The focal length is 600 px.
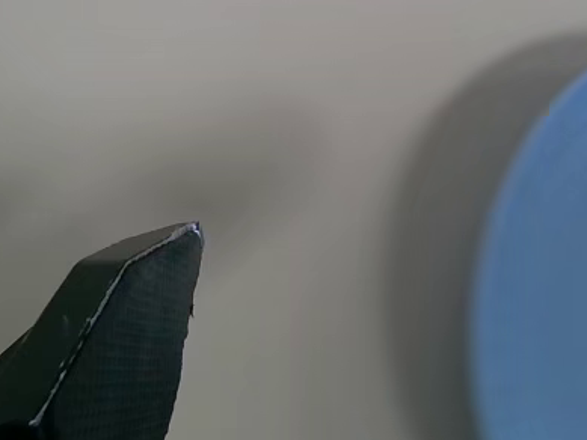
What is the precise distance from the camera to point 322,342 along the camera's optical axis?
15.0cm

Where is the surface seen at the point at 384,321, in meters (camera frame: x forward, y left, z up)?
(0.155, -0.024, -0.027)

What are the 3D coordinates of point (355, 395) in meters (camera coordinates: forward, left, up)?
(0.149, -0.016, -0.044)

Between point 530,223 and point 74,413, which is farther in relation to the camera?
point 530,223

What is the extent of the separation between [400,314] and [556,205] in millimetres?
55

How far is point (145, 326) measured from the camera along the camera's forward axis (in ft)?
0.266

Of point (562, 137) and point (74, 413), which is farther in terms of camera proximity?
point (562, 137)

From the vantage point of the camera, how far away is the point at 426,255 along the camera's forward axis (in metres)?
0.162

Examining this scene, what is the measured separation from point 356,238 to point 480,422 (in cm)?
5.5

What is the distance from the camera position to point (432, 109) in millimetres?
171

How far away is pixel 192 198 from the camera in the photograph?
152 millimetres

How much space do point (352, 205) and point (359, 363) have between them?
0.136 ft

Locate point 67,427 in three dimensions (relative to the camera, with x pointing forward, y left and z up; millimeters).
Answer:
(63, 23, -21)

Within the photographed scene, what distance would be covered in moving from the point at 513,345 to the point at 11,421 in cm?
12.0

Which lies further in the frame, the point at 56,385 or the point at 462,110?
the point at 462,110

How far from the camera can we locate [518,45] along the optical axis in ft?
0.598

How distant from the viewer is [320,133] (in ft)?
0.535

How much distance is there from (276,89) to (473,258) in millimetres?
72

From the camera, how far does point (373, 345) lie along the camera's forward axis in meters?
0.153

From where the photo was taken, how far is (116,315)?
7.3cm

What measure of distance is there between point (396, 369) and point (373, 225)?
0.038 metres
